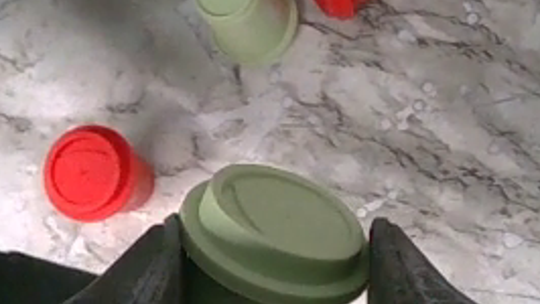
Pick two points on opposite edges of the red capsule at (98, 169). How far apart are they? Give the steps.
Physical size ≈ 3.5 cm
Edges: (98, 126), (98, 221)
Size in pixels = 221 − 126 = 95 px
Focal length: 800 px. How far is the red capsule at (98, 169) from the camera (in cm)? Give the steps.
Depth = focal length × physical size ÷ size in pixels = 800 × 3.5 ÷ 95 = 29.5 cm
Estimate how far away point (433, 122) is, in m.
0.310
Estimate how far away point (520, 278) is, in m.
0.295
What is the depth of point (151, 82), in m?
0.338
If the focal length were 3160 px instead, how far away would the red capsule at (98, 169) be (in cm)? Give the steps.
Depth = focal length × physical size ÷ size in pixels = 3160 × 3.5 ÷ 95 = 116.4 cm
